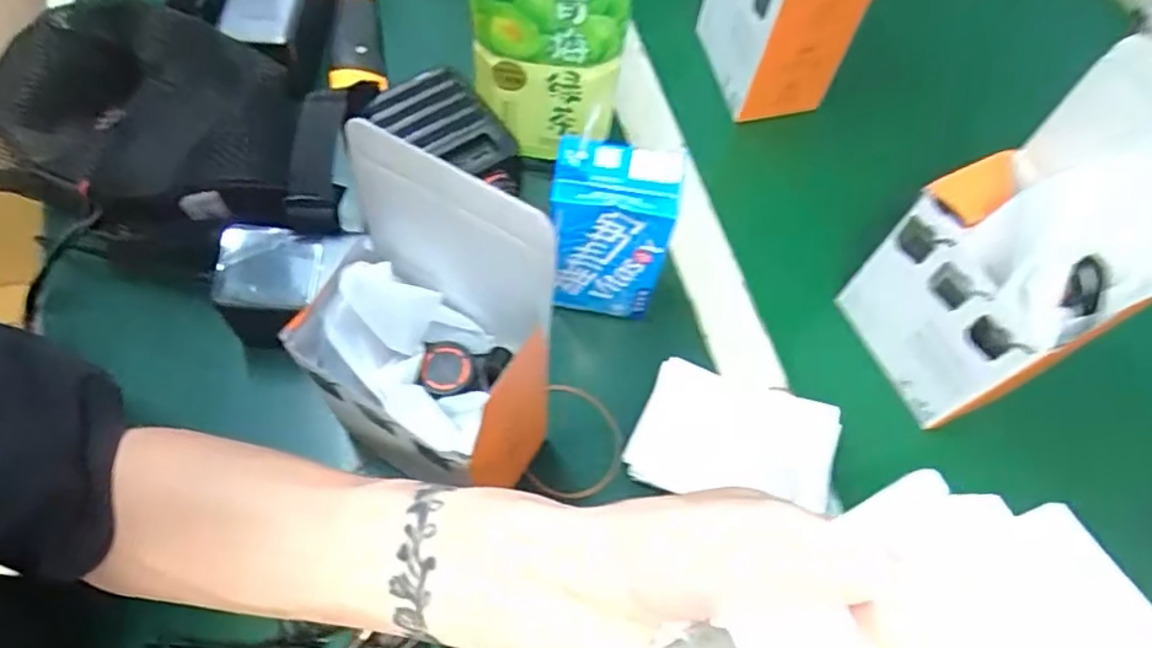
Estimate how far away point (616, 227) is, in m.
0.371
